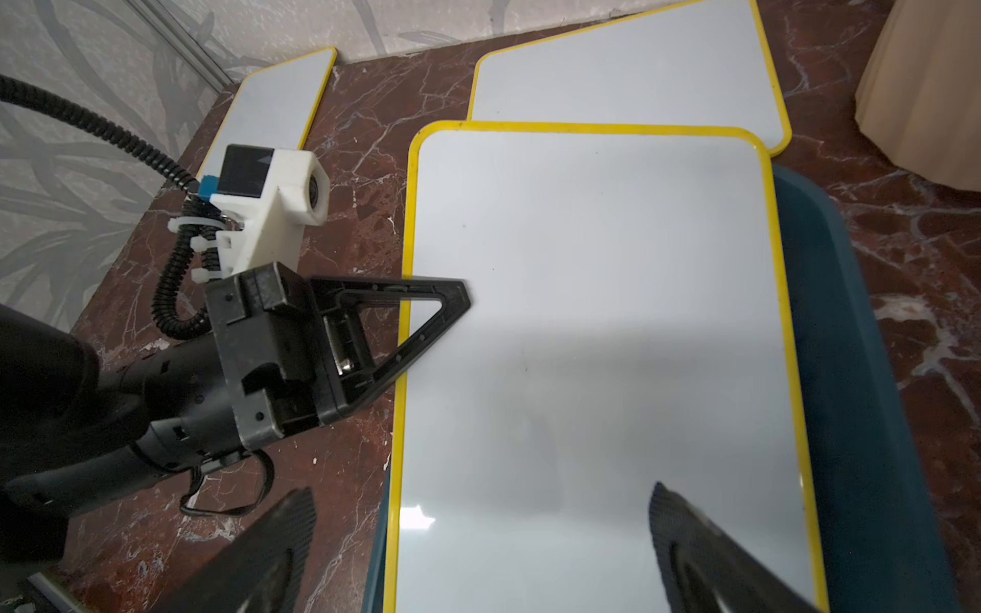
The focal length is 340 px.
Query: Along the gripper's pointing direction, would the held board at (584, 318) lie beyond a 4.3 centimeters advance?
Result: Yes
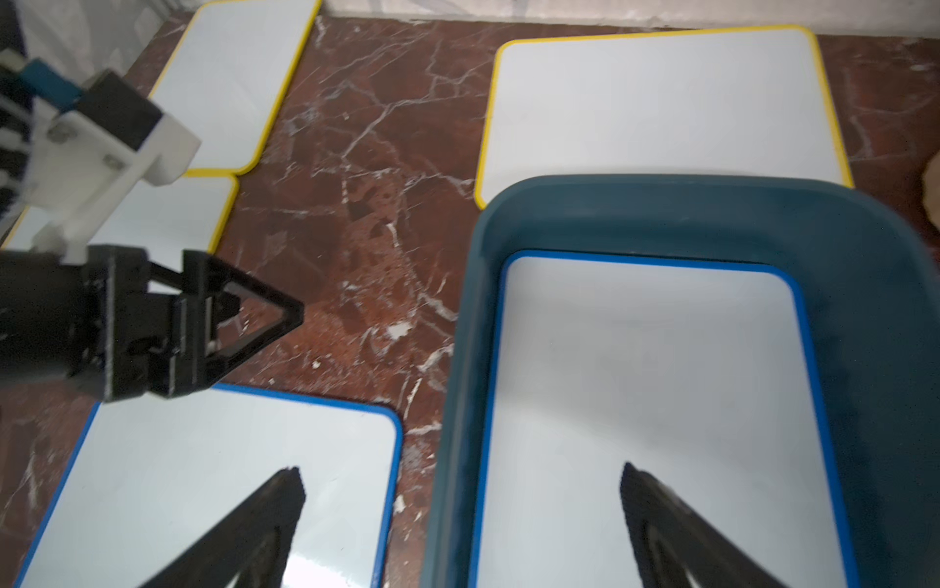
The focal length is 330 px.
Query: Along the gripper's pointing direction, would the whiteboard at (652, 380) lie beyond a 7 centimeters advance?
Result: Yes
